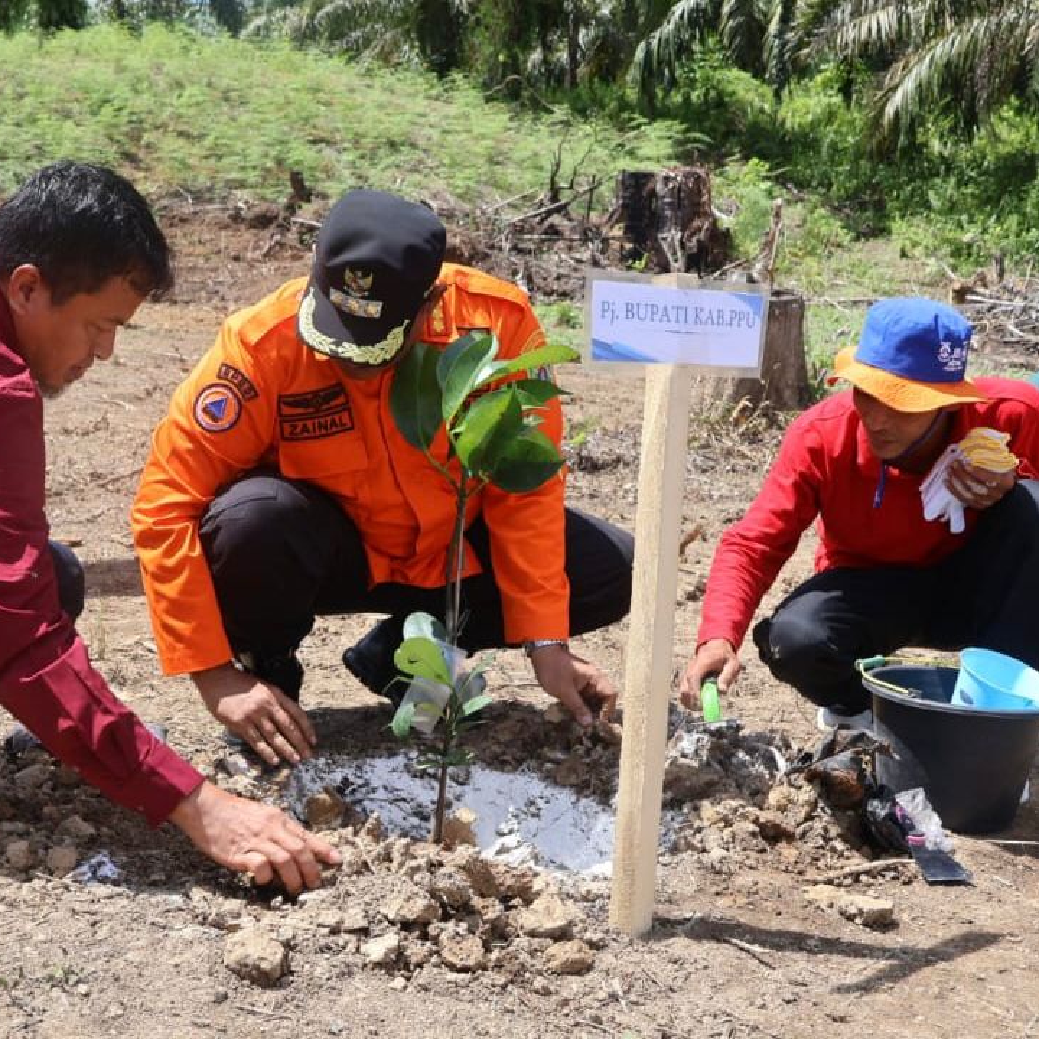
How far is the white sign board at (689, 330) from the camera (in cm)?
227.0
